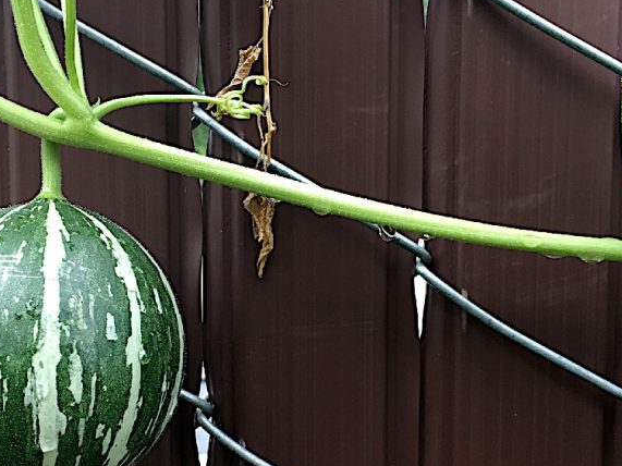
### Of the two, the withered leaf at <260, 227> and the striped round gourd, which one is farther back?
withered leaf

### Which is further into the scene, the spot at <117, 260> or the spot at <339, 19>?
spot at <339, 19>

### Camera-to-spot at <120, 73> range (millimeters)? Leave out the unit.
270

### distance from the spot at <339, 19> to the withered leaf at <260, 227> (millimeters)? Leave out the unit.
50

